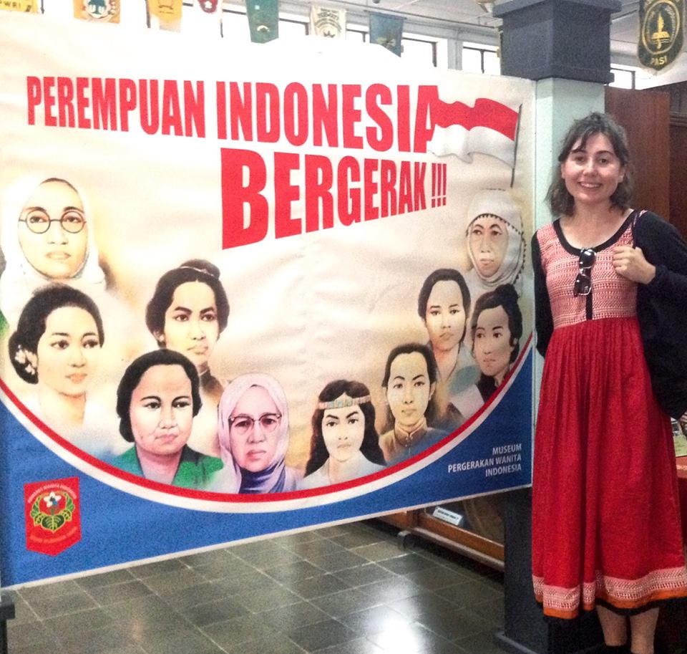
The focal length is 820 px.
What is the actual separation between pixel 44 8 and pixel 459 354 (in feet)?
14.6

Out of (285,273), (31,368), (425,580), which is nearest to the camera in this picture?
(31,368)

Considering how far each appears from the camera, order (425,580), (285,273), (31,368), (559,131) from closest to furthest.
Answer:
(31,368) < (285,273) < (559,131) < (425,580)

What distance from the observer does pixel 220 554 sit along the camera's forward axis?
3.71 metres

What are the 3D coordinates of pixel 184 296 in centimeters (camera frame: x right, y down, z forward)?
(-38, -7, 195)

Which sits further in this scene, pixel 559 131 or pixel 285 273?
pixel 559 131

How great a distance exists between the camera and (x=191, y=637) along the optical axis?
9.48 feet

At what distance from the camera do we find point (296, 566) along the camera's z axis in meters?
3.56

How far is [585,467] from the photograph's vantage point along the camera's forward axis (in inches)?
86.5

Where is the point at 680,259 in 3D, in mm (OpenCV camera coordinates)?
(891, -178, 2156)

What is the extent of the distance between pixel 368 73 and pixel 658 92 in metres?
1.19

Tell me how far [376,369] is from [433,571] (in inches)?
62.2

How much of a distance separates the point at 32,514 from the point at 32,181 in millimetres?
726

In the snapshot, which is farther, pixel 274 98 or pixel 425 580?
pixel 425 580

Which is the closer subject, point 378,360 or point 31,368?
point 31,368

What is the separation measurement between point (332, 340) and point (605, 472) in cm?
80

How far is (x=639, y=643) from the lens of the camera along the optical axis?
7.42 ft

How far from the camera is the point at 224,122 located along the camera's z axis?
1.97 meters

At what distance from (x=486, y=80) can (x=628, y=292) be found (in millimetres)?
751

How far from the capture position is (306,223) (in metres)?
2.11

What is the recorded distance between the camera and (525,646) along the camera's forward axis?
2693 millimetres

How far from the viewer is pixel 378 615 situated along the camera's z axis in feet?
10.0

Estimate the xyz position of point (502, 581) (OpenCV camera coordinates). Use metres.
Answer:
(0.65, 1.05, 3.37)
